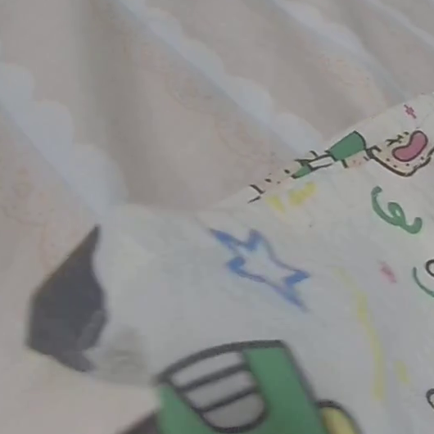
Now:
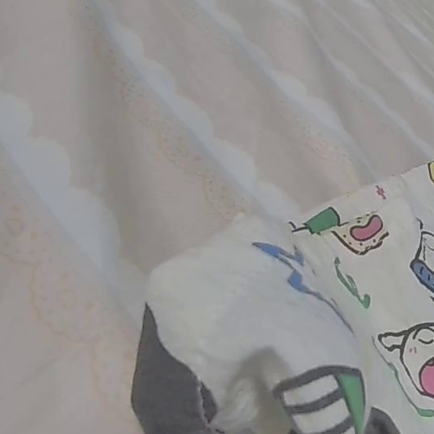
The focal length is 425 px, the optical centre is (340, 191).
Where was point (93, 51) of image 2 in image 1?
[92, 8]
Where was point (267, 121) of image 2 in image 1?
[281, 52]
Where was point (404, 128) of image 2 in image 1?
out of view
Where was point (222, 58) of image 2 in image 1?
out of view
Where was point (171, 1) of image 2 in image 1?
out of view
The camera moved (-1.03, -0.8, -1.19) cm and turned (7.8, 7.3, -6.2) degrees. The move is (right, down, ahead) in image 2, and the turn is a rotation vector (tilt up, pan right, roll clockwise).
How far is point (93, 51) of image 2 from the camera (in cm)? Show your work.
Same point in image 1: (92, 8)
Lens distortion: too large to triangulate
Depth ≈ 16.8 cm
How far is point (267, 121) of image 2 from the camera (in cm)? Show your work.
Same point in image 1: (281, 52)
Lens distortion: small
Without the rotation = (281, 52) rotated by (-7.8, -7.3, 6.2) degrees = (240, 103)
Parallax in x = 240 - 267 = -27 px
Pixels from centre = 240 - 340 = -100 px
Depth = (focal length · move right - pixels from centre · move ahead) / parallax = (425 · (-1.03) - (-100) · (-1.19)) / (-27) = (-437.75 - 119) / (-27) = -556.75 / (-27) = 20.6 cm
